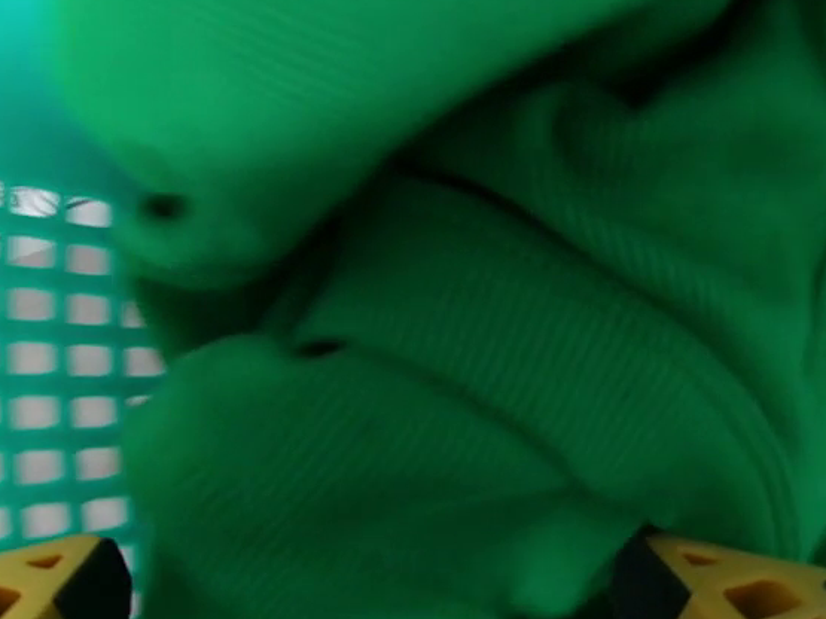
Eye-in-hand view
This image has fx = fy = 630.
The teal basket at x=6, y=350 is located 8.4 centimeters from the end effector's fingertips.
